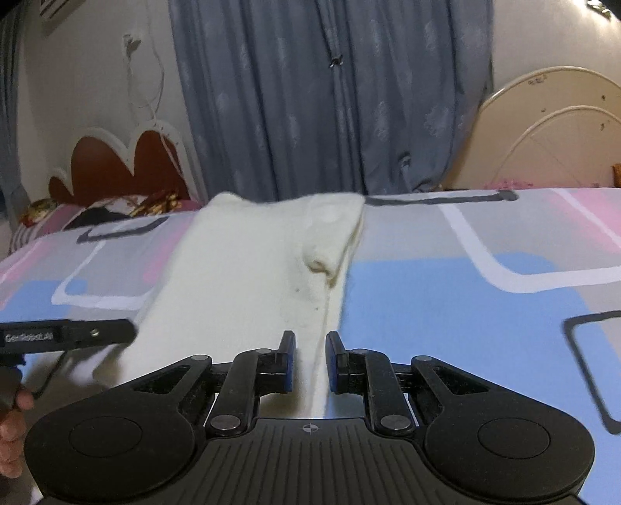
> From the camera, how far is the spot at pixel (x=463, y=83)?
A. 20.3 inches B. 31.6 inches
B
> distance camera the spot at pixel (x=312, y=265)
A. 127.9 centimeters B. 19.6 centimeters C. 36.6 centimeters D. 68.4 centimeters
B
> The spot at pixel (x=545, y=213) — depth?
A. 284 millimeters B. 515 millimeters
A
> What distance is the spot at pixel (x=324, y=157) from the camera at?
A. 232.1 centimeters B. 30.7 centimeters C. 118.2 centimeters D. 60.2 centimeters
C
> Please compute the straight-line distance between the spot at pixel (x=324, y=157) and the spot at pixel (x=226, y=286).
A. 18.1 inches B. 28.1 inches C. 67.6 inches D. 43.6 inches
D
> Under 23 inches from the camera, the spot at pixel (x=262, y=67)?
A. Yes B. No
B
